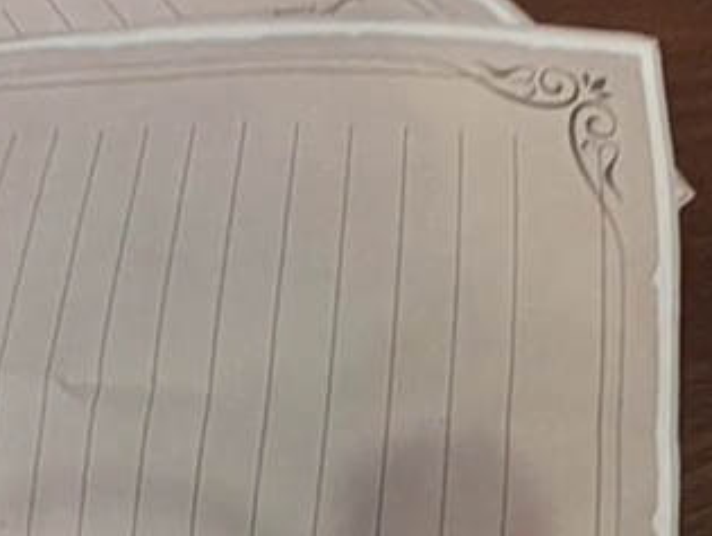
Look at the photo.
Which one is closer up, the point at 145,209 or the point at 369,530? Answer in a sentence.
From the camera's viewpoint, the closer of the point at 145,209 and the point at 369,530 is the point at 369,530.

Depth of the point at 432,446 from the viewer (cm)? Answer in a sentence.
The photo places the point at 432,446 at a depth of 15.0 centimetres.

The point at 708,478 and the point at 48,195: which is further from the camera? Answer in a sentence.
Given the point at 708,478 and the point at 48,195, the farther one from the lens is the point at 48,195.

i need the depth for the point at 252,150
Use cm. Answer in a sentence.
Relative to the camera, the point at 252,150 sits at a depth of 17.5 centimetres.

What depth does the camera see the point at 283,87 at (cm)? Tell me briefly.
The point at 283,87 sits 18.0 centimetres from the camera.

